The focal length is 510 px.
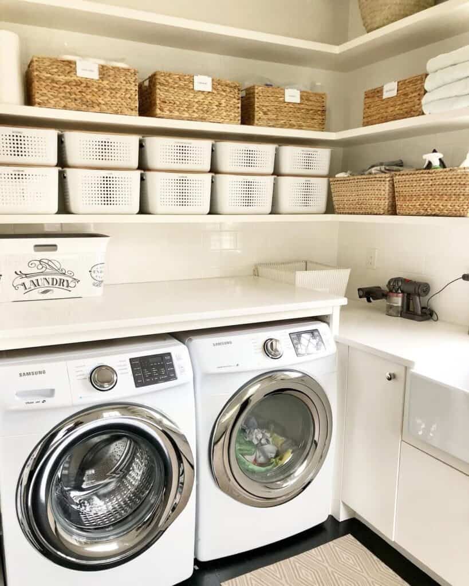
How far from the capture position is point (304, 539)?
2.23 meters

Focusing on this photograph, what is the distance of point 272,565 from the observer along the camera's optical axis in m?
2.08

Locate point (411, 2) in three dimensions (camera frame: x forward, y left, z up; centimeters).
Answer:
(219, -76, 125)

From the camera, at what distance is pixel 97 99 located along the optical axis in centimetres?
202

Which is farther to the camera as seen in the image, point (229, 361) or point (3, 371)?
point (229, 361)

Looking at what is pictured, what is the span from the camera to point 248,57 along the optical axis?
2613 mm

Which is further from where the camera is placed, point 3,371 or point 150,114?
point 150,114

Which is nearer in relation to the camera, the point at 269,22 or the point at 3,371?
the point at 3,371

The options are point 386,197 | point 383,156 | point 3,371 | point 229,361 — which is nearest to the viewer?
point 3,371

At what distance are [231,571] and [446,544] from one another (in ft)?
2.73

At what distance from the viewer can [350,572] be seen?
79.8 inches

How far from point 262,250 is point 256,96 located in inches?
33.2

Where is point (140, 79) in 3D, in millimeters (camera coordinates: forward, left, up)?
(2416, 447, 1009)

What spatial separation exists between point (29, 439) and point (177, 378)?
0.51 meters

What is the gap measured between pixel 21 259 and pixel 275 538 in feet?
5.06

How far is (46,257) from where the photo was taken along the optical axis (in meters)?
2.02

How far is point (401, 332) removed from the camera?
2256 mm

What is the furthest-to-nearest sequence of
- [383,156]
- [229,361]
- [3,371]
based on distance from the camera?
[383,156], [229,361], [3,371]

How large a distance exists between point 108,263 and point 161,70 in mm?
967

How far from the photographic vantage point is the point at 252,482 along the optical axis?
204 cm

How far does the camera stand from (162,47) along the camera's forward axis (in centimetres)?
244

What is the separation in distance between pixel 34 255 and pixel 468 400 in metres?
1.64

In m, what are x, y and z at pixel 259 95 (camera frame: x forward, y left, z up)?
(2.36, -0.12, 0.91)
